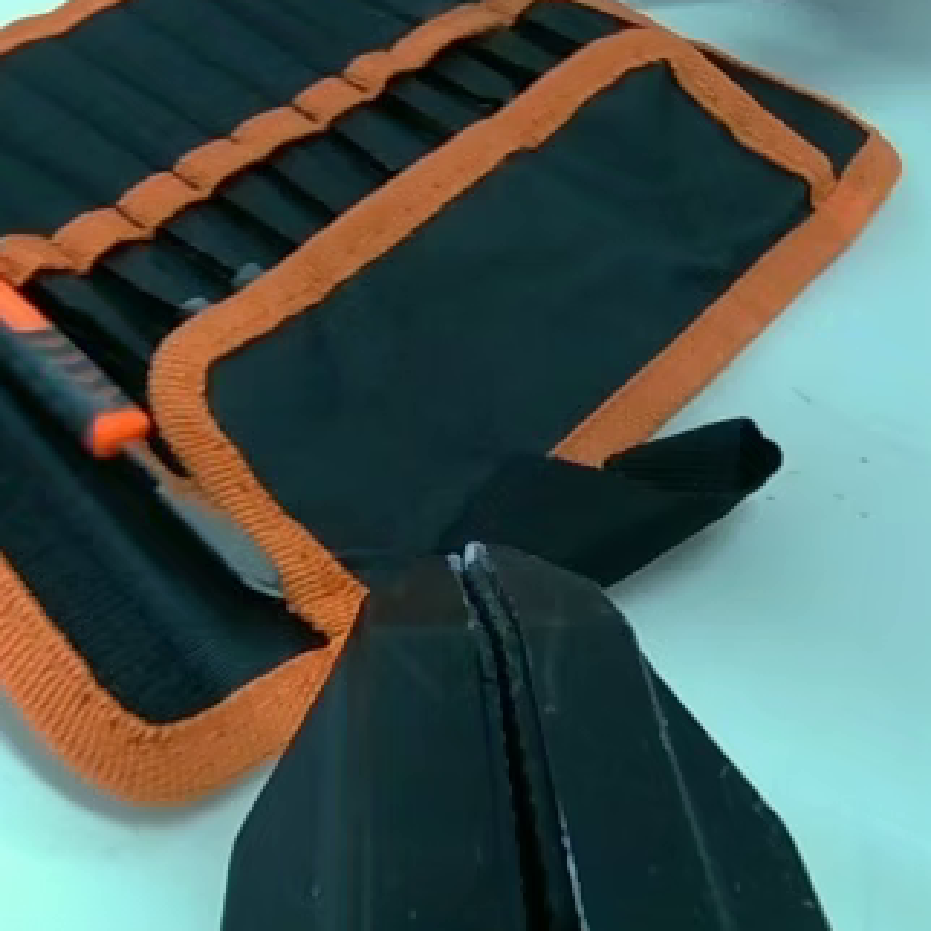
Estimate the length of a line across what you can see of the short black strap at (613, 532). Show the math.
Actual size ≈ 1.6 cm
Edges: (602, 466), (622, 577)
Apparent size = √((622 − 602)² + (577 − 466)²) = 113 px
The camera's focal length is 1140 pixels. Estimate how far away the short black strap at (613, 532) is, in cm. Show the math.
Distance from the camera = focal length × actual size ÷ apparent size = 1140 × 1.6 ÷ 113 = 16.1 cm
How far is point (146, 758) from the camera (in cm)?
14.2
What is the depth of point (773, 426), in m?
0.182
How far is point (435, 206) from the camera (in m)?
0.208
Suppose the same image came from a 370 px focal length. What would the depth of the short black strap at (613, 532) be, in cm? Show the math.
Distance from the camera = focal length × actual size ÷ apparent size = 370 × 1.6 ÷ 113 = 5.2 cm
